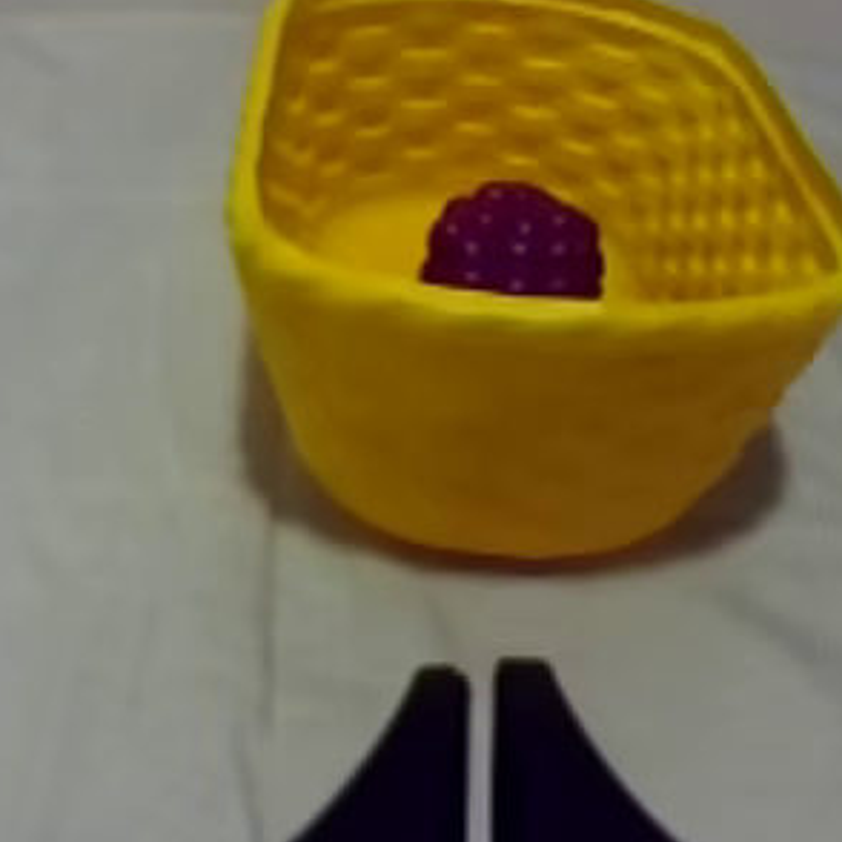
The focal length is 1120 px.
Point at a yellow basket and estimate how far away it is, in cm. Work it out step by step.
Location: (516, 425)
Endpoints: (231, 225), (840, 312)
Size in pixels = √((840 - 231)² + (312 - 225)²) = 615 px
Physical size ≈ 15.9 cm
Distance from the camera = focal length · physical size / size in pixels = 1120 · 15.9 / 615 = 29.0 cm
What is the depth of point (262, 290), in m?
0.272
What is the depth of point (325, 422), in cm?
30.0
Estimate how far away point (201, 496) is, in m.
0.341
